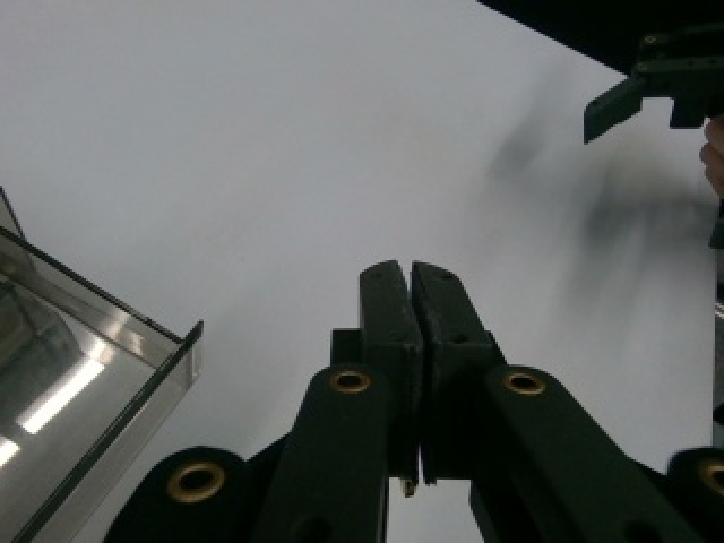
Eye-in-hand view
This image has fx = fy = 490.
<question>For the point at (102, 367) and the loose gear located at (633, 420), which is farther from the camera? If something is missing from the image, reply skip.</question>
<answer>skip</answer>
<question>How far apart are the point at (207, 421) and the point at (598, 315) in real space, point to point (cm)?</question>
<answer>roughly 22.3 cm</answer>
